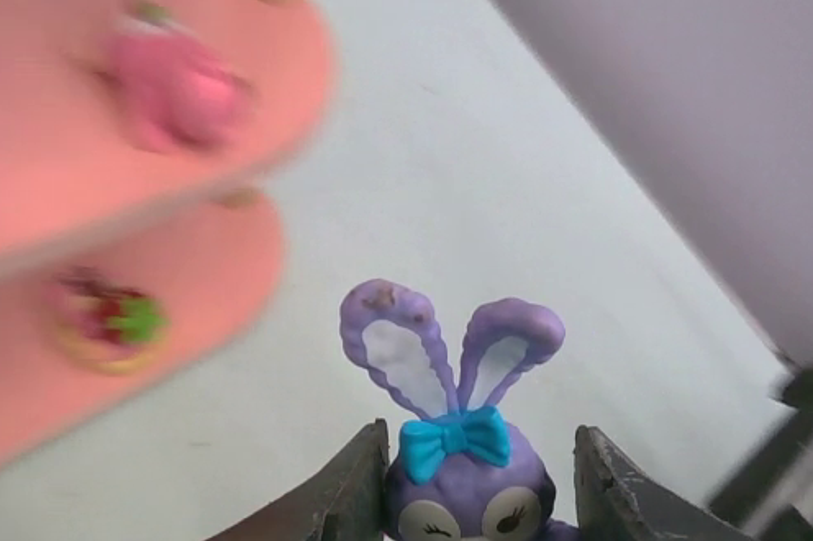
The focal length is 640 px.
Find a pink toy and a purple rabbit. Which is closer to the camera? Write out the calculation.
Pink toy: pixel (179, 90), depth ~ 23.7 cm
Purple rabbit: pixel (471, 492), depth ~ 12.3 cm
Comparison: 12.3 < 23.7
Closer to the camera: purple rabbit
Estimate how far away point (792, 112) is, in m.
0.634
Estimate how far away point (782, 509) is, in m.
0.574
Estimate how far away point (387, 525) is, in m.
0.131
